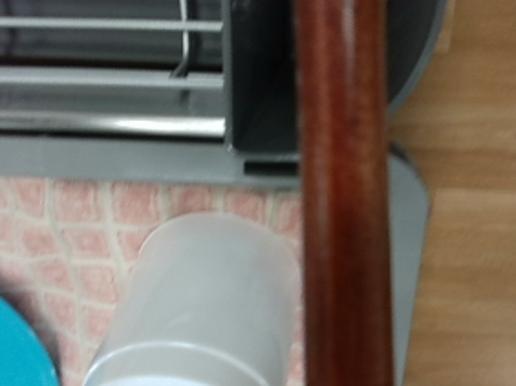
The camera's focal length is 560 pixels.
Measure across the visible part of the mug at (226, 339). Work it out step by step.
Physical size ≈ 6.4 cm
Edge pixels: (112, 319), (290, 351)
Size in the image = √((290 − 112)² + (351 − 319)²) = 181 px
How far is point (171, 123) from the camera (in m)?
0.188
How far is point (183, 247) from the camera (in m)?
0.211
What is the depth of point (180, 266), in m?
0.202
